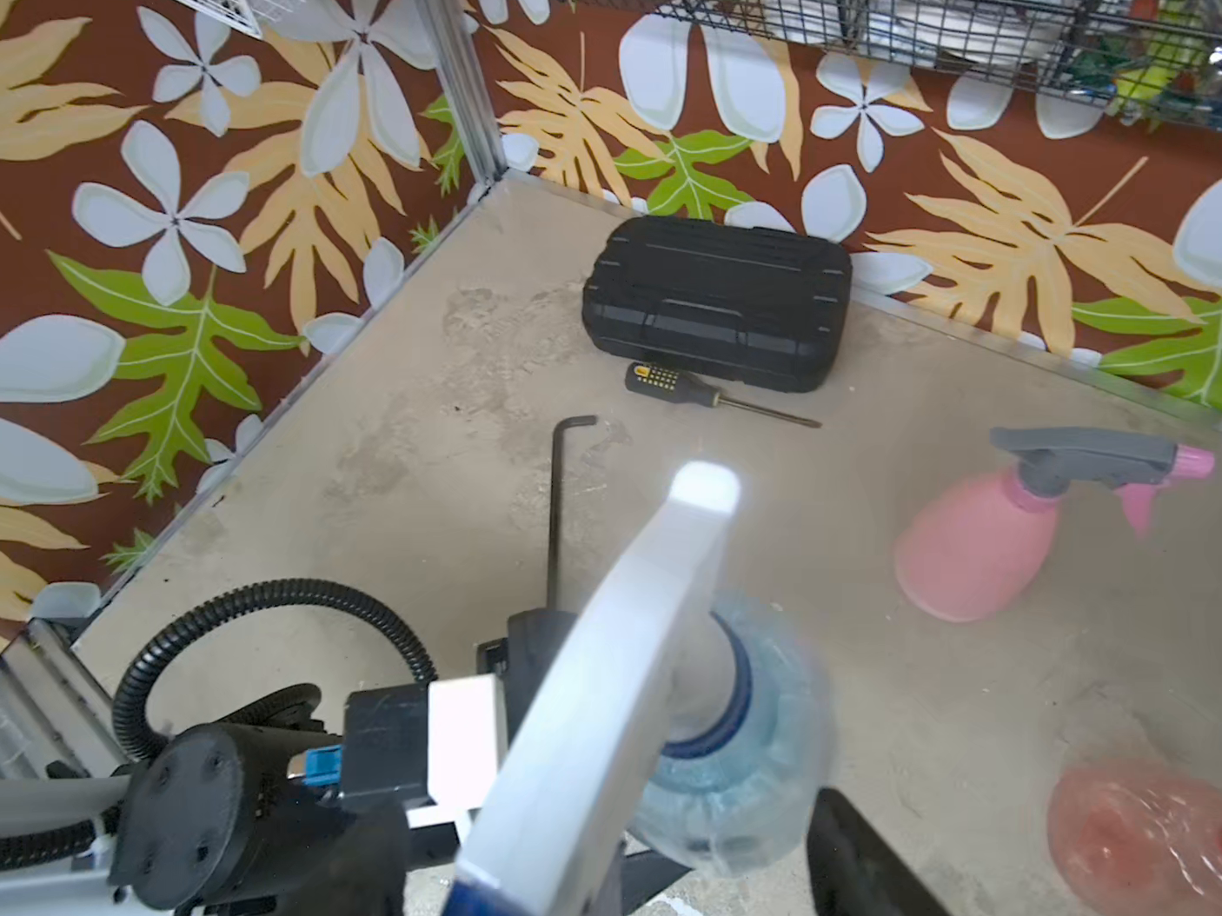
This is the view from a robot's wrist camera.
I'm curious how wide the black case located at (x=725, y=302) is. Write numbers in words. Fourteen centimetres
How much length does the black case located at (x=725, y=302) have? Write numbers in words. Twenty-four centimetres
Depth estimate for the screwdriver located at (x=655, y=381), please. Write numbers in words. Fifty-seven centimetres
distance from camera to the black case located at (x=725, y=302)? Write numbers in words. Fifty-four centimetres
